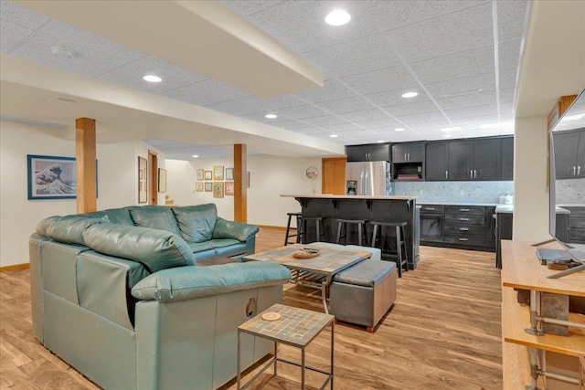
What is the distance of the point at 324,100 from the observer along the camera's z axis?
4.14 m

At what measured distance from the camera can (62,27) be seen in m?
2.27

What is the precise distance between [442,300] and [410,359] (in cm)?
144

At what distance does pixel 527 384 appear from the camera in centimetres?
155

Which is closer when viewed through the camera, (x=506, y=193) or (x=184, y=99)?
(x=184, y=99)

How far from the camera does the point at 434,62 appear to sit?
2896mm

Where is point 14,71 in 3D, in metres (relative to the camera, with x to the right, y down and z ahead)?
(-2.42, -1.07, 2.81)

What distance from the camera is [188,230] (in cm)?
457

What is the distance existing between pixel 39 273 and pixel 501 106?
5.45 m

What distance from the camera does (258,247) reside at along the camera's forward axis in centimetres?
684

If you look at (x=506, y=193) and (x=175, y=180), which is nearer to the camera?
(x=506, y=193)

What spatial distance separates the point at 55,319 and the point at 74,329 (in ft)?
1.06

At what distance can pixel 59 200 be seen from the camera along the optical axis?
5793mm

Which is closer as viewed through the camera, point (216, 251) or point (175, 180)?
point (216, 251)

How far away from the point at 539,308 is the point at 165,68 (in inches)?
129

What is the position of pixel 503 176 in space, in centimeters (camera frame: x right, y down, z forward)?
(426, -37, 652)

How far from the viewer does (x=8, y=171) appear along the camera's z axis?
204 inches

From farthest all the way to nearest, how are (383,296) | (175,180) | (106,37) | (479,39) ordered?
(175,180) → (383,296) → (479,39) → (106,37)

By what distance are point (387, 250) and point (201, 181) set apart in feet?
27.3

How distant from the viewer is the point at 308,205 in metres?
6.05

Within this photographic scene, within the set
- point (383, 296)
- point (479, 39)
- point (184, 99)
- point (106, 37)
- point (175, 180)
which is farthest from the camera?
point (175, 180)

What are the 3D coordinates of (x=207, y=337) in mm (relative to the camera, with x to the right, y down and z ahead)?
(-473, 798, 1807)

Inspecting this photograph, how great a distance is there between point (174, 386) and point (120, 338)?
1.33ft
